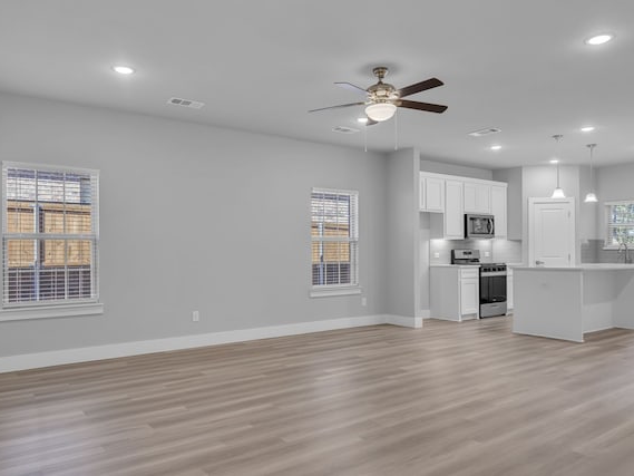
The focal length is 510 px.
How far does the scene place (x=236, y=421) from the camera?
139 inches

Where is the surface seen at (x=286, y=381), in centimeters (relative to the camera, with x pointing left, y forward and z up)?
(27, 461, -129)

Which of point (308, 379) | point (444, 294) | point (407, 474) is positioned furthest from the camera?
point (444, 294)

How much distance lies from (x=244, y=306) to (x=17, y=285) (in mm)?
2606

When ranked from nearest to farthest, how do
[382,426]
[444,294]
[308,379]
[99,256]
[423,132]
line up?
[382,426] < [308,379] < [99,256] < [423,132] < [444,294]

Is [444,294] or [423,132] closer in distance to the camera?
[423,132]

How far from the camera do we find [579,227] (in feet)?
31.2

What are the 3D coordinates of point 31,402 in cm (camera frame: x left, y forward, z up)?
(222, 398, -128)

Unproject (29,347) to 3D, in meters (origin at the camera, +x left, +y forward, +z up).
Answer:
(2.89, 5.15, -1.10)

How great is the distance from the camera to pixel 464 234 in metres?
9.08

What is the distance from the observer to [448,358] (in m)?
5.61

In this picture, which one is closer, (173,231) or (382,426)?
(382,426)

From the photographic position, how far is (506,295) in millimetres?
9293

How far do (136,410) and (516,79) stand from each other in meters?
4.32

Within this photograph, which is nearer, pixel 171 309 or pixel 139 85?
pixel 139 85

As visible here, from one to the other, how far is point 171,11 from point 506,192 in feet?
26.4

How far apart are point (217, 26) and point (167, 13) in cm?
35

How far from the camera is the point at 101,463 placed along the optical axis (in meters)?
2.85

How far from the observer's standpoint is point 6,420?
3.58 metres

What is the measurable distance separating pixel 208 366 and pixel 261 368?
556 millimetres

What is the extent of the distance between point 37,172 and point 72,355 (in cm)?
194

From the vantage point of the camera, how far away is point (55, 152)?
5.36m

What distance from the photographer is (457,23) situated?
142 inches
